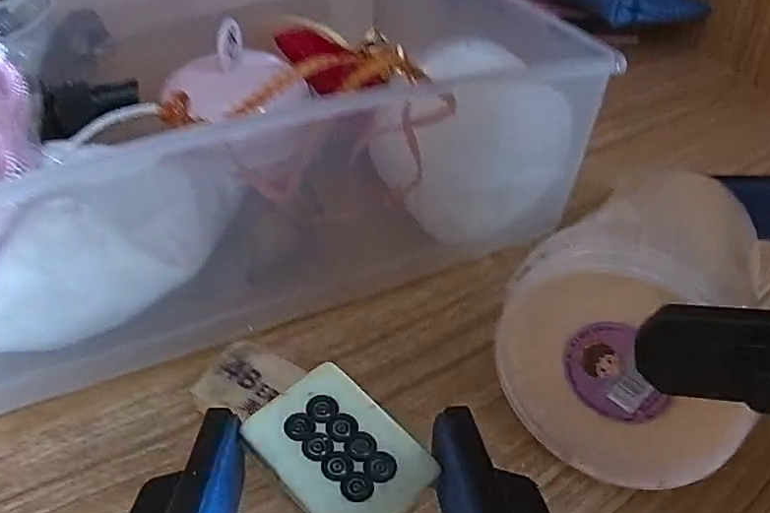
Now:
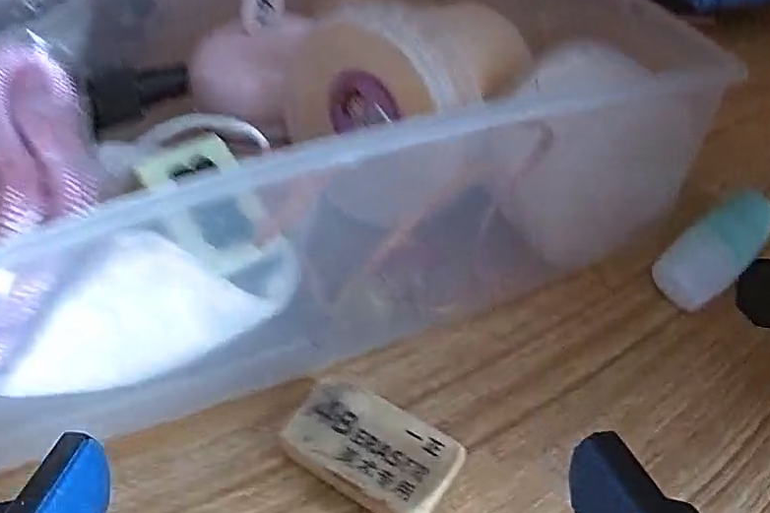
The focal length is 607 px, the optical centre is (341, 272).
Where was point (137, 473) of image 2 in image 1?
[69, 429]
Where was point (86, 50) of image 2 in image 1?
[42, 64]
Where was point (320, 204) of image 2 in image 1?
[219, 177]
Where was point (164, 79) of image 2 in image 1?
[117, 93]
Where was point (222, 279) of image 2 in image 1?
[139, 243]
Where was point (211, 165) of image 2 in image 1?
hidden
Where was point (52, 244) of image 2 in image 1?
out of view
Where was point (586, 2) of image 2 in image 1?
[487, 17]
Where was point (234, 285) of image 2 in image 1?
[150, 250]
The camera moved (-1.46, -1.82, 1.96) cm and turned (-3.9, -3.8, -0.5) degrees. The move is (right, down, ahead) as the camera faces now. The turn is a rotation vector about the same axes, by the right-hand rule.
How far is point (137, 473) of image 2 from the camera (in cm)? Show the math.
Match in image 1: (69, 429)
Lens distortion: too large to triangulate
Depth ≈ 14.5 cm
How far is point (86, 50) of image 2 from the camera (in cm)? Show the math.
Match in image 1: (42, 64)
Lens distortion: too large to triangulate
Depth ≈ 22.4 cm
